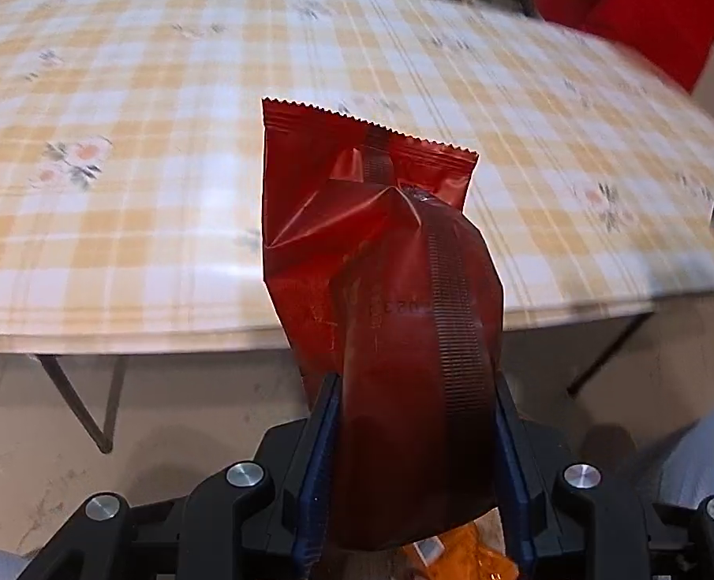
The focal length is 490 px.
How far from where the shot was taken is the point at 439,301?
0.349 ft

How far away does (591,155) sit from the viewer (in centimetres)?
44.1

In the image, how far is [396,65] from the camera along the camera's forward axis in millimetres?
475

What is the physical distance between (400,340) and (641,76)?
833mm

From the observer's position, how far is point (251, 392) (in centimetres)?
75.6

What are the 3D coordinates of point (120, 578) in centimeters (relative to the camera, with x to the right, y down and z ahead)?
(-3.7, 4.4, 5.8)

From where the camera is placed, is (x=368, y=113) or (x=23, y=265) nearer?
(x=23, y=265)

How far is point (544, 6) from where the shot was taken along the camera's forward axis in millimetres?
980

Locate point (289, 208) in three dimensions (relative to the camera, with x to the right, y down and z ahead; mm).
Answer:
(-21, -24, 145)

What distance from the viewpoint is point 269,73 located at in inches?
16.58

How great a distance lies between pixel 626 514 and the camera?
0.061m

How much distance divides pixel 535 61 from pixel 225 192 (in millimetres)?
485

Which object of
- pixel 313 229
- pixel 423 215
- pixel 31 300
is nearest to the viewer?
pixel 423 215

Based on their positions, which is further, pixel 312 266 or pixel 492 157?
pixel 492 157

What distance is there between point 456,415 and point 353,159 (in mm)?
81

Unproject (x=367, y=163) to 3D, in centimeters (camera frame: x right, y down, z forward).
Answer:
(0.3, -3.8, 14.2)

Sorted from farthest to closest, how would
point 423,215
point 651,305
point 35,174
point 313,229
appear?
point 651,305
point 35,174
point 313,229
point 423,215

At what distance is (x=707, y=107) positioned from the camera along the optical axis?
2.965 ft

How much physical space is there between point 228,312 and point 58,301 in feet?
0.337

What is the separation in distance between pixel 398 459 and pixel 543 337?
0.891 meters

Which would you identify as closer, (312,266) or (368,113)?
(312,266)

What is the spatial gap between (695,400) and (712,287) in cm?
70.4

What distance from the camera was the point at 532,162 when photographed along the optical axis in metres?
0.407
